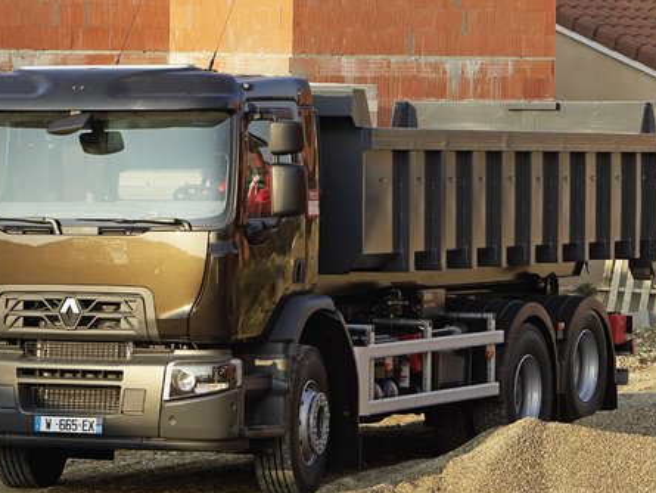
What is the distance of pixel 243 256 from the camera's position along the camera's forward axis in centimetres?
1418

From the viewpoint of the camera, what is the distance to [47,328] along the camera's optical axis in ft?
46.8

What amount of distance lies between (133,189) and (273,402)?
1.60 metres

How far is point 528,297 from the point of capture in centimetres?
1842

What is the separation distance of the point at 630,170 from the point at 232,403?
6213 mm

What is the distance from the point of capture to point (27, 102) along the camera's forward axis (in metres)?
14.4

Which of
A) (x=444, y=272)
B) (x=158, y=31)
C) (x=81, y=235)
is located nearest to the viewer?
(x=81, y=235)

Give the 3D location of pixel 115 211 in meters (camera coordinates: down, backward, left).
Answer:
(-0.21, -14.18, 1.29)

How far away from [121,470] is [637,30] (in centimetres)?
1884

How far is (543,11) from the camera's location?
99.8ft

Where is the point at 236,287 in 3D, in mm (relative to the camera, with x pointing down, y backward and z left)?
(245, -14113, 552)

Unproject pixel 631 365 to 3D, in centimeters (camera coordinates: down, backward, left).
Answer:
(126, -2516, -323)

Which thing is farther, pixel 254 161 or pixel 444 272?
pixel 444 272

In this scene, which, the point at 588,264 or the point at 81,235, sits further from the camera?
the point at 588,264

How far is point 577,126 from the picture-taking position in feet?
64.0

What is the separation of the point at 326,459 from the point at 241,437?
5.26 feet

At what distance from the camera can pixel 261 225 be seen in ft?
47.1

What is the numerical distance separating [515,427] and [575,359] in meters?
3.33

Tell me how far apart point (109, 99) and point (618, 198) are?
20.2ft

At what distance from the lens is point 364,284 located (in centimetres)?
1613

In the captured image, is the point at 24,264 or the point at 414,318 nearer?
the point at 24,264

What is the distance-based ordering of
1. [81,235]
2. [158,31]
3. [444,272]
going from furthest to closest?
[158,31] > [444,272] > [81,235]

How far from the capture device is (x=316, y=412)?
49.5 ft
